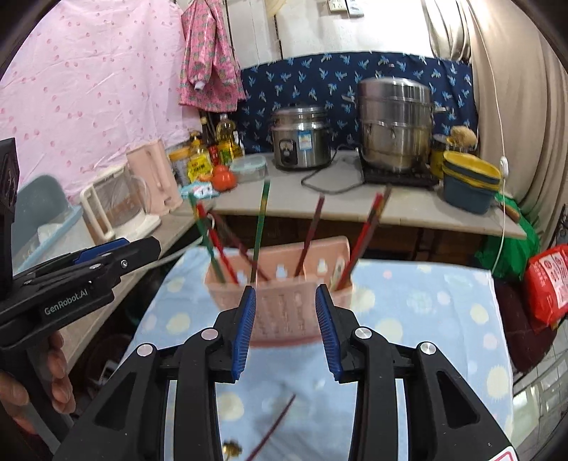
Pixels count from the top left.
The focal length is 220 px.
* **farther from lens, pixel 205,355 or pixel 239,390:** pixel 239,390
* **range to pixel 235,183 (centimeters):** 79.8
* **range to pixel 333,132 (centimeters):** 100.1
* **pixel 263,373/pixel 290,80 farther from lens:** pixel 290,80
